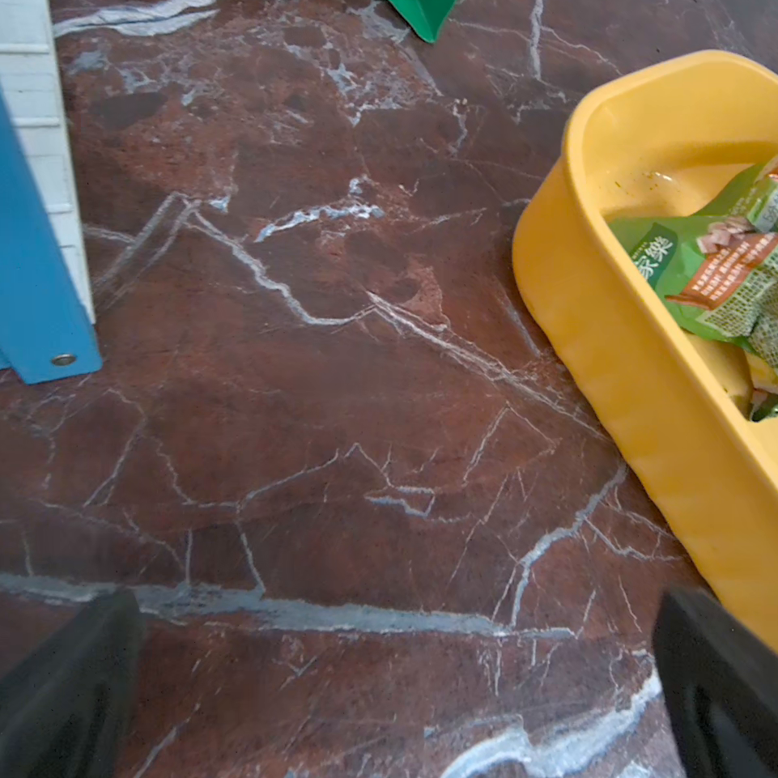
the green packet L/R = right
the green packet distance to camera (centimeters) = 21.5
